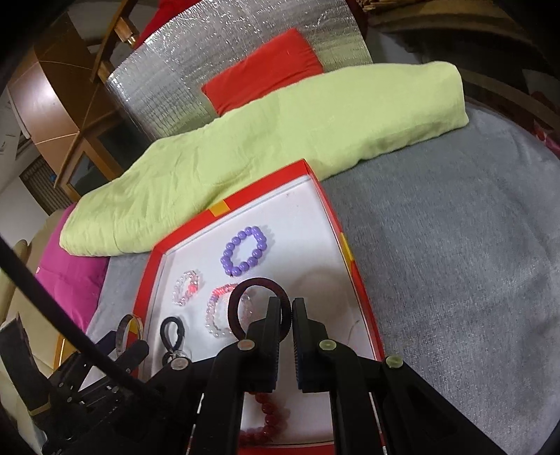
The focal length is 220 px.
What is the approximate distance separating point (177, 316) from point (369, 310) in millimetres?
204

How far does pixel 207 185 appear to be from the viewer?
0.280m

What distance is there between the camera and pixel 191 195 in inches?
11.35

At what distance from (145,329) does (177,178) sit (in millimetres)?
237

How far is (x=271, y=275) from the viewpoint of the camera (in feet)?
0.625

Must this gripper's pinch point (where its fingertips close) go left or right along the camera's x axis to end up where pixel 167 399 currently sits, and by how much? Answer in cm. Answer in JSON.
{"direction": "left", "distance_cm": 3.8}

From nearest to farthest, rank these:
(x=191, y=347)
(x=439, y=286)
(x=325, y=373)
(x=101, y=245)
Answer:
(x=325, y=373)
(x=439, y=286)
(x=191, y=347)
(x=101, y=245)

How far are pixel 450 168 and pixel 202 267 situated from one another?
31.5cm

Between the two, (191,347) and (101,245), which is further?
(101,245)

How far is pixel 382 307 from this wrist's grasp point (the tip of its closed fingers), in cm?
6.9

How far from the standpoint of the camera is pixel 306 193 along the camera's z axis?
237 millimetres

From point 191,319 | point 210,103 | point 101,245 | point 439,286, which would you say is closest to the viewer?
point 439,286

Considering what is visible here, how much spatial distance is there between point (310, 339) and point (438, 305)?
0.329 ft

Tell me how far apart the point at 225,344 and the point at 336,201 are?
17.9 centimetres

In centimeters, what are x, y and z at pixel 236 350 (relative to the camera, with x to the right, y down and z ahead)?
(-1.8, 4.0, 7.5)

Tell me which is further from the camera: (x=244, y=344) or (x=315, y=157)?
(x=315, y=157)

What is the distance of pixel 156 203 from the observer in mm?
309

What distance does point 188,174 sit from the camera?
29.7 cm

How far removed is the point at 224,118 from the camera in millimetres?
466

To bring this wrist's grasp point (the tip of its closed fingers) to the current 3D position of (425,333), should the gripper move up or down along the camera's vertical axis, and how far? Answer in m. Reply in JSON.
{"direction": "down", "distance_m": 0.020}

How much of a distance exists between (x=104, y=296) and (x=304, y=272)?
492 mm

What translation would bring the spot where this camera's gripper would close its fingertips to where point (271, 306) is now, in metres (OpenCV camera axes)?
(-0.008, -0.004, -0.016)

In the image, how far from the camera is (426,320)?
0.376 ft

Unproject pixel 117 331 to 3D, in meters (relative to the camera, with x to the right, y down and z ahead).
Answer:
(-0.193, 0.099, 0.181)

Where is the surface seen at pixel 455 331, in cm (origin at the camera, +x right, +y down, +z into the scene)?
(11.4, 5.6, 10.0)

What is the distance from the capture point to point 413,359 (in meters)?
0.104

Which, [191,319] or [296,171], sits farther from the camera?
[296,171]
